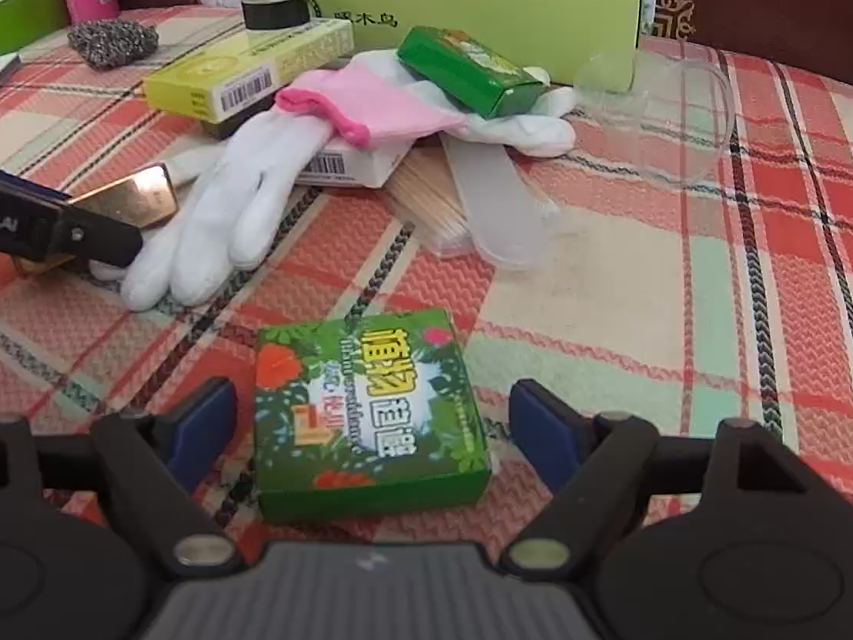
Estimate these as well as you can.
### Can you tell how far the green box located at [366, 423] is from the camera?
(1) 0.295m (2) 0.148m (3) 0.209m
(2) 0.148m

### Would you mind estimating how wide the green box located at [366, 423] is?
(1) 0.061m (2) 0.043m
(1) 0.061m

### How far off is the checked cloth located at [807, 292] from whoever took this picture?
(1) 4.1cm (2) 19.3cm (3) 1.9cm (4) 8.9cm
(2) 19.3cm

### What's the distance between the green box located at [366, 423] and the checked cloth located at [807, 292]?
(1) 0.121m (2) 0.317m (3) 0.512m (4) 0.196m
(4) 0.196m

